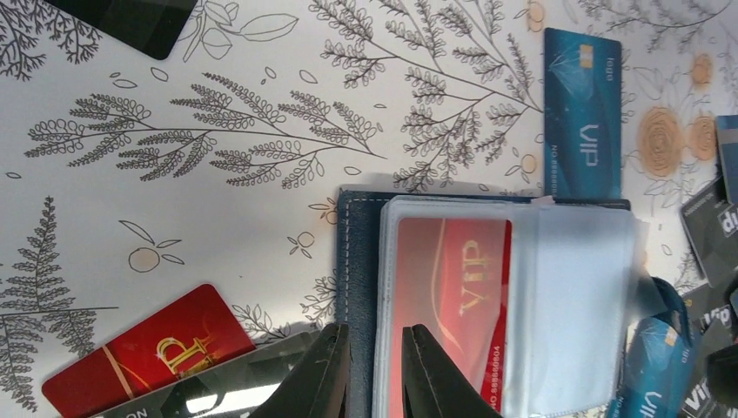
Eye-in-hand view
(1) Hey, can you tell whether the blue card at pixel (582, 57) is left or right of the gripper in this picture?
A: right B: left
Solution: A
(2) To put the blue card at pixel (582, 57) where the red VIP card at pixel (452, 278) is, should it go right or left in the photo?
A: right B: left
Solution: B
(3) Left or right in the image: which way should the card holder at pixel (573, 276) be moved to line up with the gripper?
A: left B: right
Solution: A
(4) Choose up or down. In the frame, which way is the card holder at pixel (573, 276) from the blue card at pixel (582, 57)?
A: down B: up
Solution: A
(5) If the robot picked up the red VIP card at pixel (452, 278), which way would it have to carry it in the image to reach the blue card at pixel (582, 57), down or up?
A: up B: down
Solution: A
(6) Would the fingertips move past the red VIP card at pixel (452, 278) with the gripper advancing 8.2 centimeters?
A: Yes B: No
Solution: A
